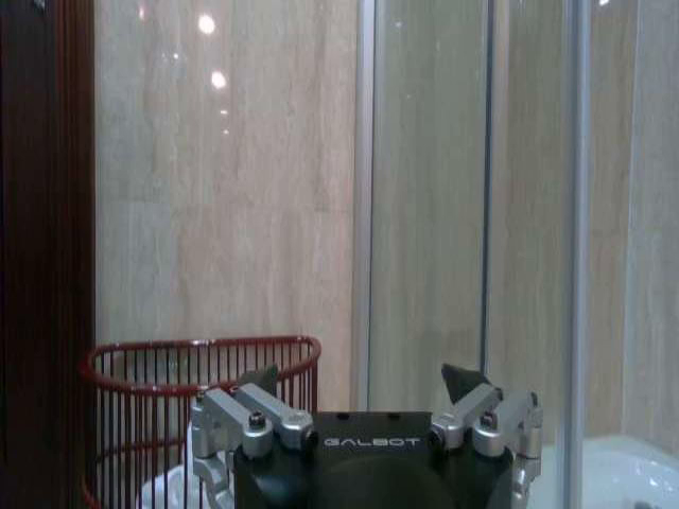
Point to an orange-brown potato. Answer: I can't see the orange-brown potato here.
What's the range from the camera to the surface at x=145, y=282? Answer: 64.6 centimeters
Can you see the hamper? Yes or no? Answer: yes
Camera distance of the surface at x=386, y=233? Answer: 67.7 centimeters
